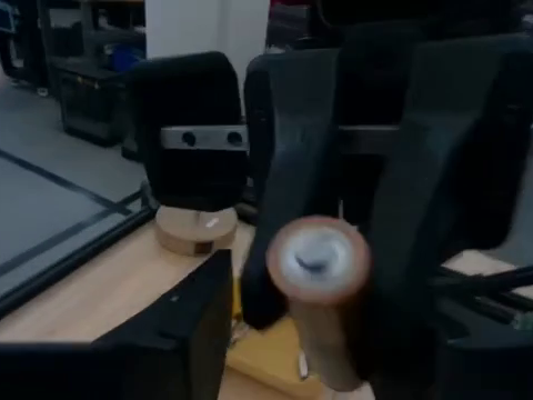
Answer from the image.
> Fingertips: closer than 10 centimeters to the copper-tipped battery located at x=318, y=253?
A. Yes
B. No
A
